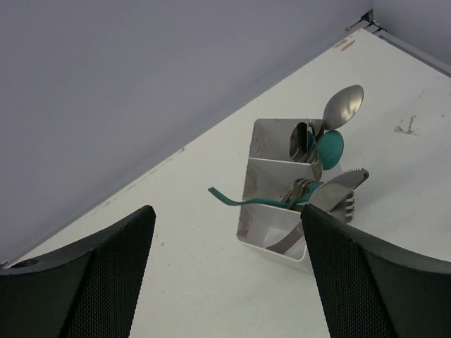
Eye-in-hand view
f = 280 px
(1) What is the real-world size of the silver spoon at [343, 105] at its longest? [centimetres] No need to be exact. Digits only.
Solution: 6
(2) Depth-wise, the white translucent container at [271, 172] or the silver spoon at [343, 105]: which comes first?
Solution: silver spoon
